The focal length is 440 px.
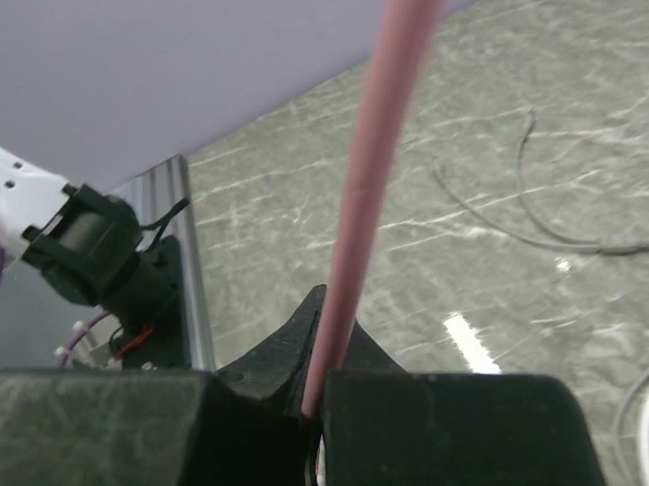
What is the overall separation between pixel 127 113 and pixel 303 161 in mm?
277

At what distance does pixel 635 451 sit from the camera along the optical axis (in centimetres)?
24.3

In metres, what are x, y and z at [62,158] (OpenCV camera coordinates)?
(-0.377, -0.123, 0.641)

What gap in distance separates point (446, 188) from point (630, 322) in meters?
0.202

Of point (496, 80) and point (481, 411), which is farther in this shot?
point (496, 80)

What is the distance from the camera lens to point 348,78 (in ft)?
2.131

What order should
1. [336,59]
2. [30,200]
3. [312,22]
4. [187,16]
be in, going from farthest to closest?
[336,59], [312,22], [187,16], [30,200]

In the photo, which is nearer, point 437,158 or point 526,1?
point 437,158

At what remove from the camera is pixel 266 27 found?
1.997 feet

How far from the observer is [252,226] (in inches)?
20.13

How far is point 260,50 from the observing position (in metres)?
0.626

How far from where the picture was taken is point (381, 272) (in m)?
0.397

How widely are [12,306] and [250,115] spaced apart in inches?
16.58

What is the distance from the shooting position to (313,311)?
11.9cm

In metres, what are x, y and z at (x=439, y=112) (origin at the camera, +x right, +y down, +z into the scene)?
(0.137, -0.156, 0.514)

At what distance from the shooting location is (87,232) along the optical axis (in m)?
0.367

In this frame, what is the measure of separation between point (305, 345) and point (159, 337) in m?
0.387

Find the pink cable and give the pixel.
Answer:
(370, 179)
